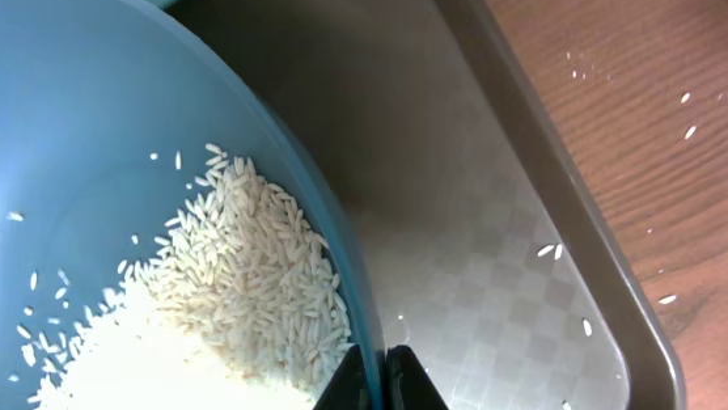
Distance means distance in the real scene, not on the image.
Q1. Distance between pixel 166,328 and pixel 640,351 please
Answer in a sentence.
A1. The distance of pixel 166,328 from pixel 640,351 is about 0.190 m.

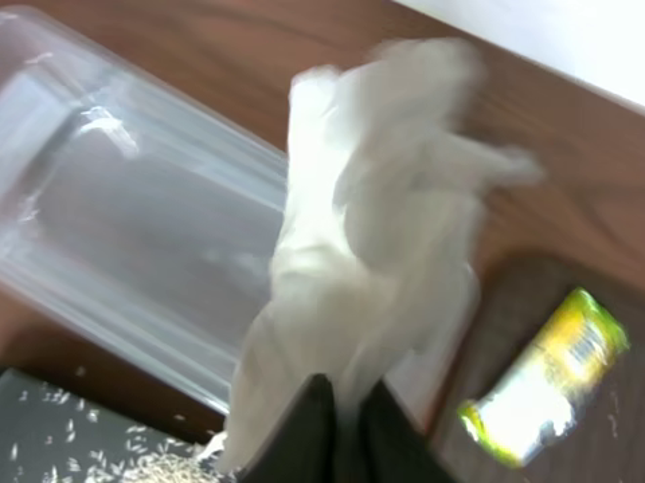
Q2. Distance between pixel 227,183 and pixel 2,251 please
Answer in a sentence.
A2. The distance of pixel 227,183 from pixel 2,251 is about 0.174 m.

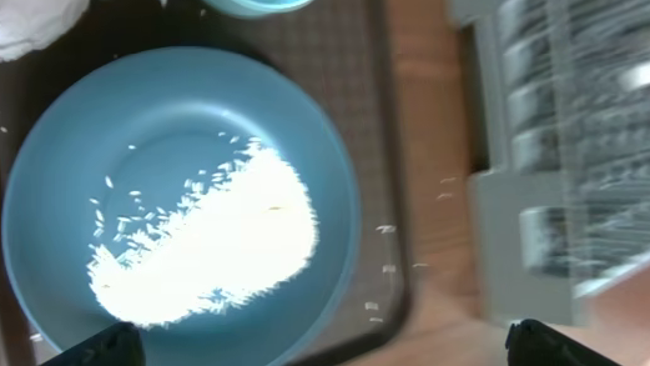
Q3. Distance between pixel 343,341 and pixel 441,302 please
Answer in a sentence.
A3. The distance of pixel 343,341 from pixel 441,302 is about 0.116 m.

